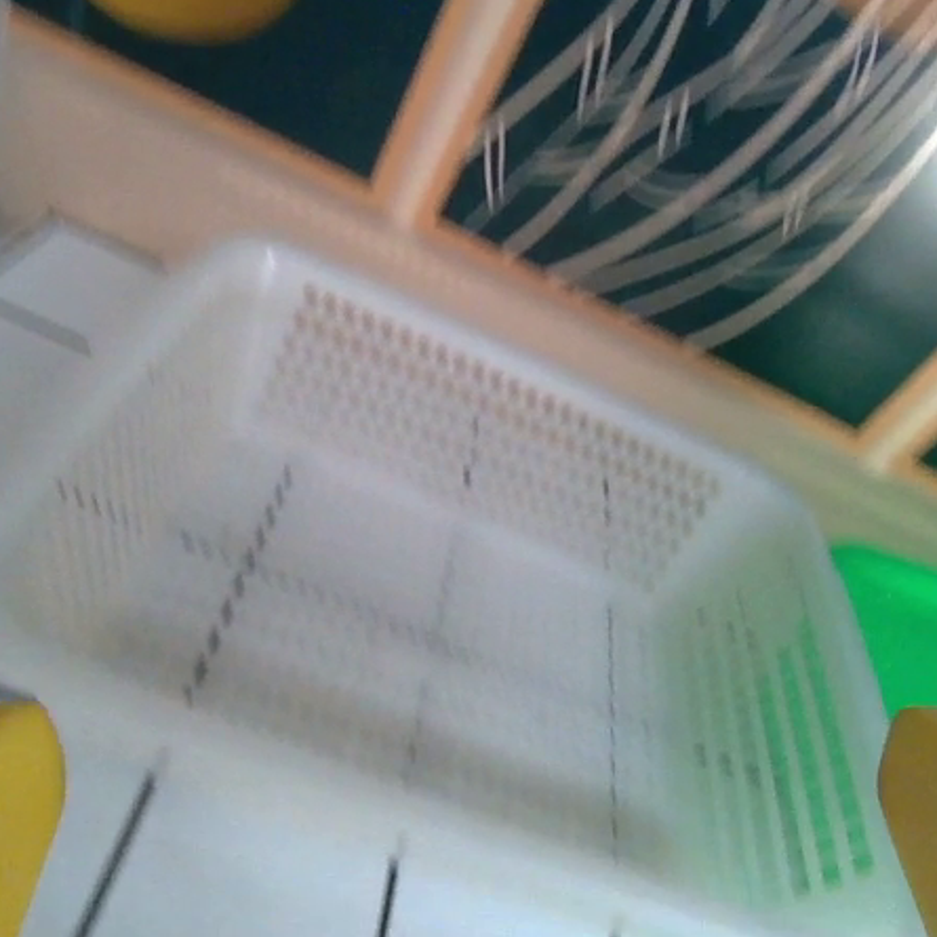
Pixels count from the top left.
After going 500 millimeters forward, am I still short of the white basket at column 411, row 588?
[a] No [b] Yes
[a]
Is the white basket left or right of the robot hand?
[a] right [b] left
[b]
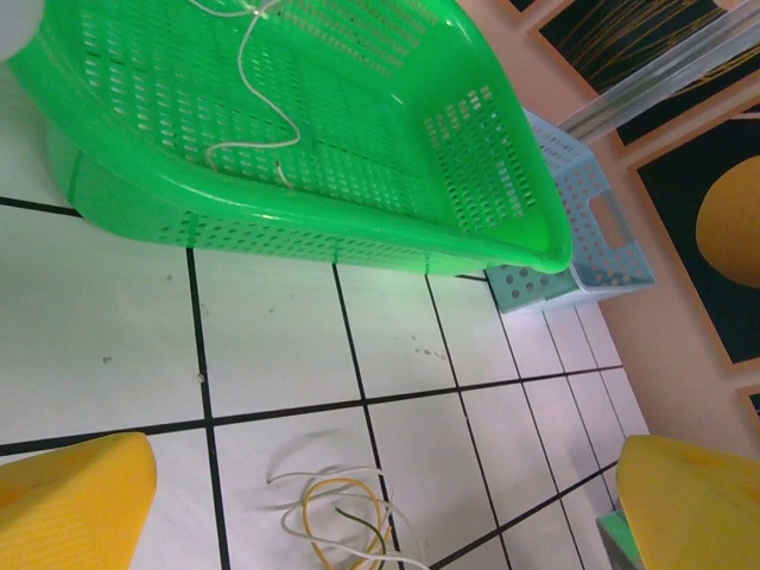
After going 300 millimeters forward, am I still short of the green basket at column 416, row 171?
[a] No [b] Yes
[b]
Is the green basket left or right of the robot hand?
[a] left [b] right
[b]
